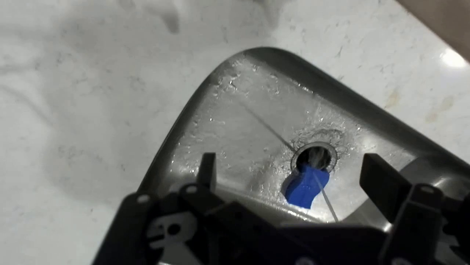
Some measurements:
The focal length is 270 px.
need width of the blue sponge at (302, 190)
Use mm.
69mm
How long is the blue sponge at (302, 190) physically (mm)?
111mm
Along the viewing direction, how far away is the blue sponge at (302, 190) (mm)?
683mm
